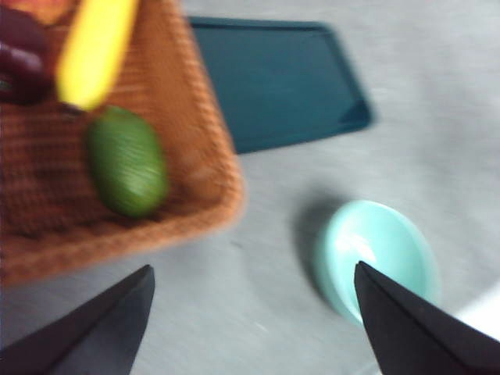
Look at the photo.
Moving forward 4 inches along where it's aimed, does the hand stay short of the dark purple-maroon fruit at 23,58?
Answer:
Yes
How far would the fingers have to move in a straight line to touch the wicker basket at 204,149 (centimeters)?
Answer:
18.7 centimeters
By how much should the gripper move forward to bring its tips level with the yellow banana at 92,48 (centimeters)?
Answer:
19.6 centimeters
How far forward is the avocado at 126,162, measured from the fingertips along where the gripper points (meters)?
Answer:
0.136 meters
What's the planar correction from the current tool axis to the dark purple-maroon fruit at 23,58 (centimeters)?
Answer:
Left by 16.0 centimeters, up by 6.9 centimeters
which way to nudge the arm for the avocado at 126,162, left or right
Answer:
Left
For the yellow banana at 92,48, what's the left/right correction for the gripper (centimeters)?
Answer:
Left by 12.9 centimeters
